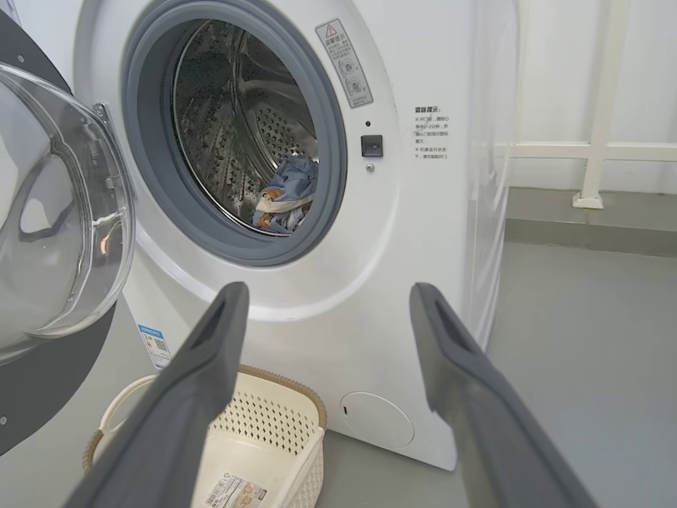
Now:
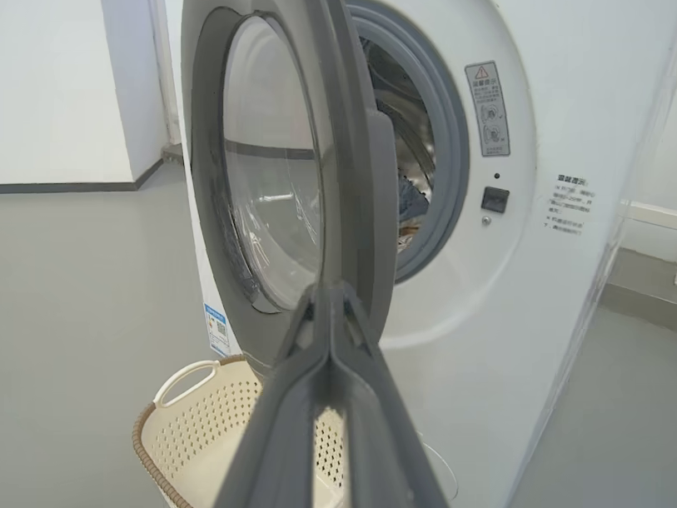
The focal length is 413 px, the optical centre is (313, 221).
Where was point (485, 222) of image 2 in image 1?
[369, 170]
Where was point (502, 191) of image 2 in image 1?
[376, 136]
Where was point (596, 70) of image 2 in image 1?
[420, 5]
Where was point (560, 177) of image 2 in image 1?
[416, 110]
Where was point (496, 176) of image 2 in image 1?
[367, 123]
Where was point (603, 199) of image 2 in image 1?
[456, 120]
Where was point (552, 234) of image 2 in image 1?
[424, 163]
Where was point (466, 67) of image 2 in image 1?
[316, 29]
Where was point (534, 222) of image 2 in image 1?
[407, 157]
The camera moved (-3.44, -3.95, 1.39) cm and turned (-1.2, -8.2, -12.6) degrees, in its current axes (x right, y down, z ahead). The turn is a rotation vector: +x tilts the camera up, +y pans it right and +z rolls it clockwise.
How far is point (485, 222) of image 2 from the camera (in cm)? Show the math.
Same point in image 1: (369, 170)
Lens distortion: small
Without the rotation = (369, 170) rotated by (1.2, 8.2, 12.6) degrees = (442, 180)
Shift in x = 442 - 485 = -43 px
Pixels from centre = 442 - 313 = 129 px
Depth = (focal length · move right - pixels from centre · move ahead) / shift = (413 · (-3.44) - 129 · 1.39) / (-43) = (-1420.72 - 179.31) / (-43) = -1600.03 / (-43) = 37.2 cm
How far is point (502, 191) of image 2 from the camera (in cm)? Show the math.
Same point in image 1: (376, 136)
Lens distortion: small
Without the rotation = (376, 136) rotated by (1.2, 8.2, 12.6) degrees = (457, 147)
Shift in x = 457 - 502 = -45 px
Pixels from centre = 457 - 313 = 144 px
Depth = (focal length · move right - pixels from centre · move ahead) / shift = (413 · (-3.44) - 144 · 1.39) / (-45) = (-1420.72 - 200.16) / (-45) = -1620.88 / (-45) = 36.0 cm
